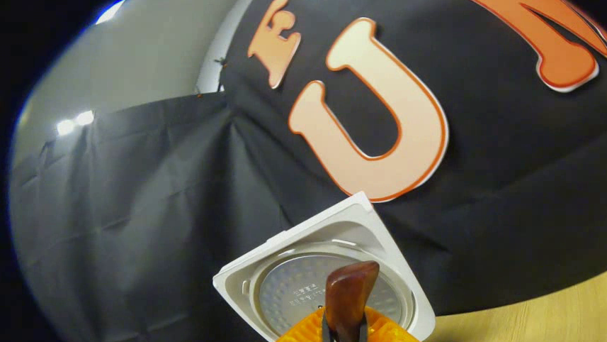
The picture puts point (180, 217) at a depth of 59.9 cm.
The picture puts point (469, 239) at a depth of 26.9 cm.
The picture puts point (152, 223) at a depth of 54.5 cm.
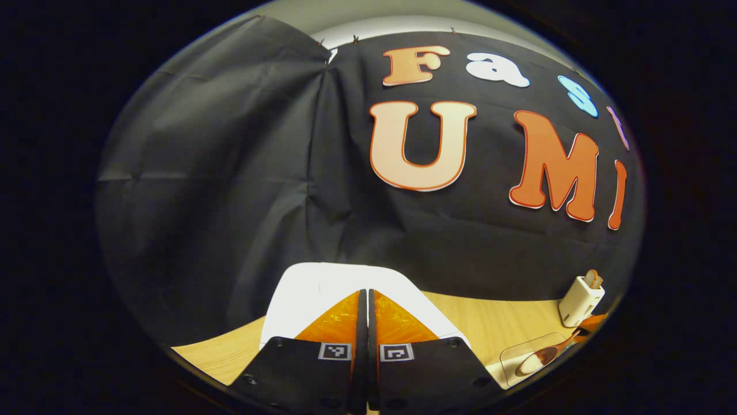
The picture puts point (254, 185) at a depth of 54.3 cm.
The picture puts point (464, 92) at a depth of 40.4 cm.
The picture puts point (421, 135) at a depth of 50.1 cm.
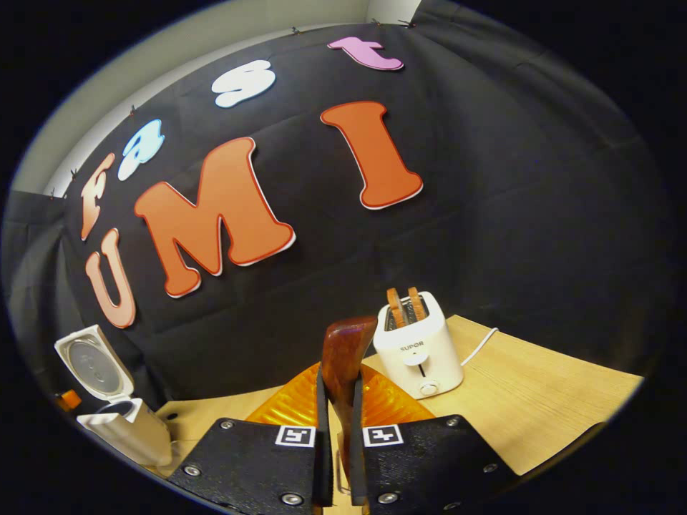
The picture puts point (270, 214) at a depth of 44.3 cm.
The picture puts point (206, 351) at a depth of 45.9 cm.
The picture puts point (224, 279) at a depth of 43.9 cm.
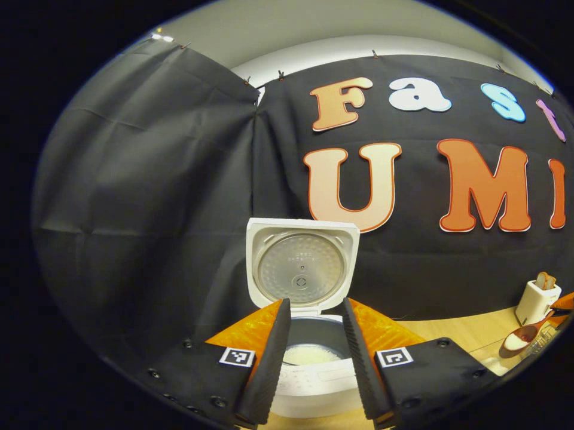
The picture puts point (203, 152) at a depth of 68.0 cm.
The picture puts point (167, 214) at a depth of 55.5 cm.
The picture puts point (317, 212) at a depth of 66.9 cm.
